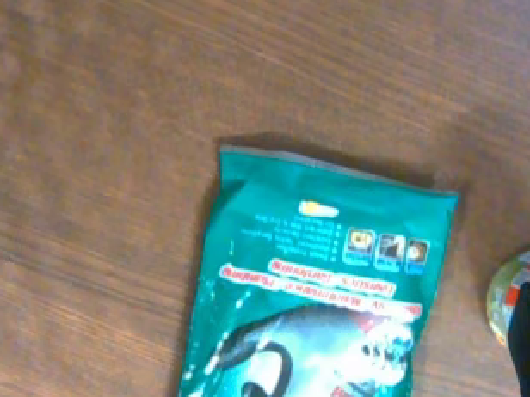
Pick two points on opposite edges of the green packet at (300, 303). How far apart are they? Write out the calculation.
Physical size ≈ 12.9 cm
Edge pixels: (198, 284), (423, 326)
Size in pixels = √((423 - 198)² + (326 - 284)²) = 229 px
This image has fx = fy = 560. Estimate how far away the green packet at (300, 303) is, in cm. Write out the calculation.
Distance from the camera = focal length × physical size / size in pixels = 560 × 12.9 / 229 = 31.5 cm
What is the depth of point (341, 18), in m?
0.348
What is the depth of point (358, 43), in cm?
34.7
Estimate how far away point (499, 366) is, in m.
0.334
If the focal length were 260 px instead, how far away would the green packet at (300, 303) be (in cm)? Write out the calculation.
Distance from the camera = focal length × physical size / size in pixels = 260 × 12.9 / 229 = 14.6 cm
